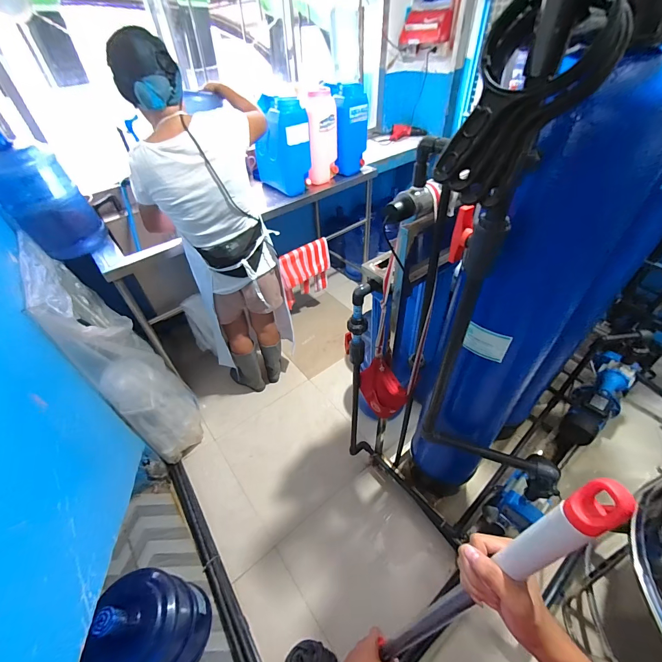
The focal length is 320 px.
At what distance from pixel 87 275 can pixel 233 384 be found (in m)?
0.843

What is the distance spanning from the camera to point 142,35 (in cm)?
82.0

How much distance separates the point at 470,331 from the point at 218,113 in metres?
0.997

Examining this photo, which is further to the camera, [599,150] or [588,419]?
[588,419]

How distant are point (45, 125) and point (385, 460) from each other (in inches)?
88.62

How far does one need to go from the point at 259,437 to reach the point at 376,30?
259.2 centimetres

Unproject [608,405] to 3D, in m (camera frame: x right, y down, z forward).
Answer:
(1.188, 0.320, 1.365)

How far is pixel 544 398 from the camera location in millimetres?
1717

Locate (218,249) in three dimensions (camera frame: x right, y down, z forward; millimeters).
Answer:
(-397, -289, 1129)

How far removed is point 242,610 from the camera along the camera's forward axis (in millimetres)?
1122

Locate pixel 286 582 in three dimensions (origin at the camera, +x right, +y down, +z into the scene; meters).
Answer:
(-0.168, 0.937, 1.189)

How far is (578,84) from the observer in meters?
0.351

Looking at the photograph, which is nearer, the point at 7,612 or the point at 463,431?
the point at 7,612

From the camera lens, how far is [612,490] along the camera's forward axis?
23.8 cm

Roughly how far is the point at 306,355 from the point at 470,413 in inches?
48.97

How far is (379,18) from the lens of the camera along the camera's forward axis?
79.30 inches

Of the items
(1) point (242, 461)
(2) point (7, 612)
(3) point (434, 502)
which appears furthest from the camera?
(1) point (242, 461)

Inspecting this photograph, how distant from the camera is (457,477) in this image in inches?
47.64

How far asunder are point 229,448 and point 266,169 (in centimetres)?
141.2

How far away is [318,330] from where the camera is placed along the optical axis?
227.9 cm

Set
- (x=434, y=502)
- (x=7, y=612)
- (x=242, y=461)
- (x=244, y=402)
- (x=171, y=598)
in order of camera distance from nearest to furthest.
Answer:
(x=7, y=612) < (x=171, y=598) < (x=434, y=502) < (x=242, y=461) < (x=244, y=402)

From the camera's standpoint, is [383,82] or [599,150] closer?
[599,150]

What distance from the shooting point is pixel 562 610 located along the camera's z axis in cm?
109.3
